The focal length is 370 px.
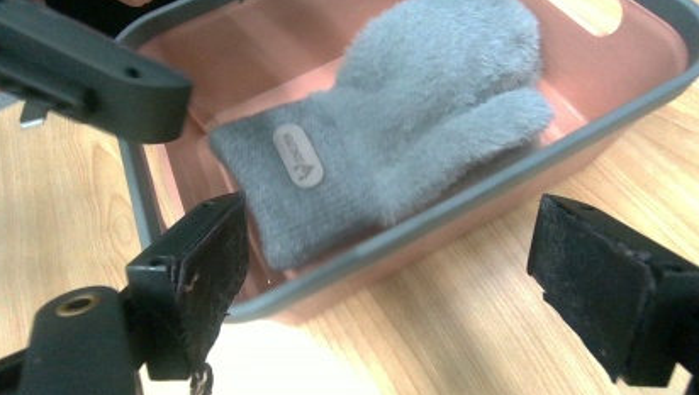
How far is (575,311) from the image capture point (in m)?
0.077

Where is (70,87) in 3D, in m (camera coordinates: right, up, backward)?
(-0.063, 0.025, -0.083)

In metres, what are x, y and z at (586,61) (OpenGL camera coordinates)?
(0.147, 0.084, -0.226)

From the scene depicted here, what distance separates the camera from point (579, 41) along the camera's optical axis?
223 millimetres

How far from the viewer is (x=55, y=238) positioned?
26.3 centimetres

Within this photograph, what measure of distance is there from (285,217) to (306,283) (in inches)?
1.83

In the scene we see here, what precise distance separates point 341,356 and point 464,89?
16.2 centimetres

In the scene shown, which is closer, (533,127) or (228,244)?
(228,244)

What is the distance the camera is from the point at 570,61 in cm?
23.6

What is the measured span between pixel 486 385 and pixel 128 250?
23.9cm

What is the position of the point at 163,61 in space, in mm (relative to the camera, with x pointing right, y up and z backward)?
(-120, 88, -238)

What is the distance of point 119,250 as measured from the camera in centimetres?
25.2

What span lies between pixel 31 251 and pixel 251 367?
186mm

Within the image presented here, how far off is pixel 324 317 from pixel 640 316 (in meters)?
0.174

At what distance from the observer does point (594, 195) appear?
22.6cm

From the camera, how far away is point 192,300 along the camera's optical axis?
2.66 inches

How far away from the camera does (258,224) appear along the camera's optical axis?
17.5 cm

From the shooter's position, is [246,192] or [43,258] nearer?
[246,192]

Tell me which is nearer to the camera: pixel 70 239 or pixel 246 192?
pixel 246 192

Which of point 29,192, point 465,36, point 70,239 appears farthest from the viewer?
point 29,192

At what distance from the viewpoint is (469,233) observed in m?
0.226

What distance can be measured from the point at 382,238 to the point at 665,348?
0.087 metres

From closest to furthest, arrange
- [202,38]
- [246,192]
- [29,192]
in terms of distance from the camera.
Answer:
[246,192], [202,38], [29,192]
